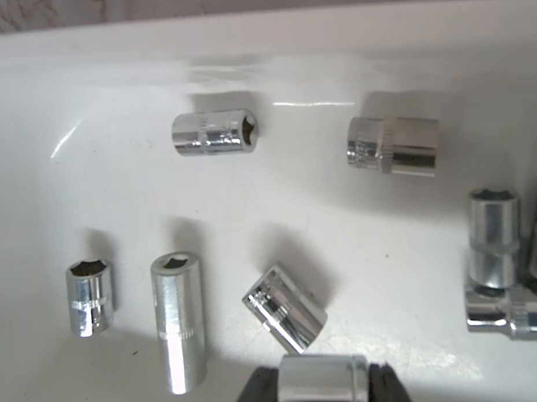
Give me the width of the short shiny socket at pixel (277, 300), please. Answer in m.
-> 0.019 meters
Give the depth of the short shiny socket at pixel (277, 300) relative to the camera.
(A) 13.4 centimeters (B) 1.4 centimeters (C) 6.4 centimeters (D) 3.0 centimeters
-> (A) 13.4 centimeters
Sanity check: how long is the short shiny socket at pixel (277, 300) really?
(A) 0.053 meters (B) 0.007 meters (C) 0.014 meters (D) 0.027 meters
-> (D) 0.027 meters
